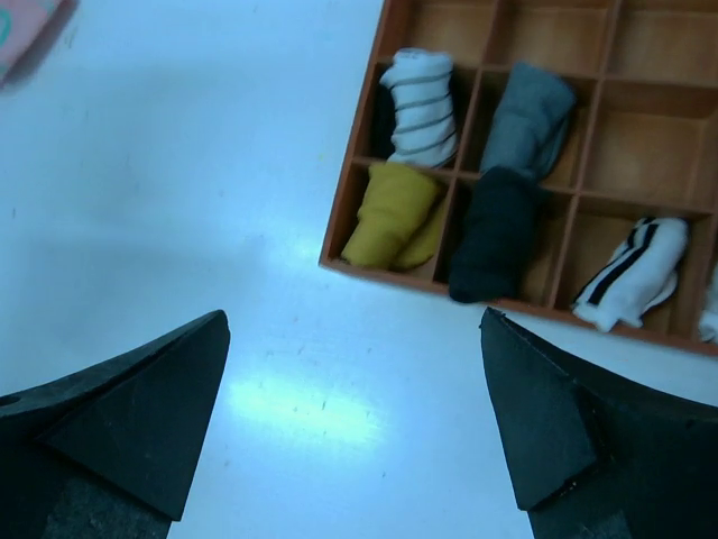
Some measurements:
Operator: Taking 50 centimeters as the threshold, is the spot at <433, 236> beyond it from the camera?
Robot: Nope
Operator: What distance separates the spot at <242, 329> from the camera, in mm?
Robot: The camera is 409 millimeters from the spot at <242, 329>.
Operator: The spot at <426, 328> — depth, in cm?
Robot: Depth: 36.4 centimeters.
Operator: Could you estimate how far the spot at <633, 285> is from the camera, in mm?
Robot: 281 millimeters.
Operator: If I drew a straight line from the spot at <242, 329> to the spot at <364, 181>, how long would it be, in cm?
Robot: About 17.8 centimeters.
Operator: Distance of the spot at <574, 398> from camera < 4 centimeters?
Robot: Nope
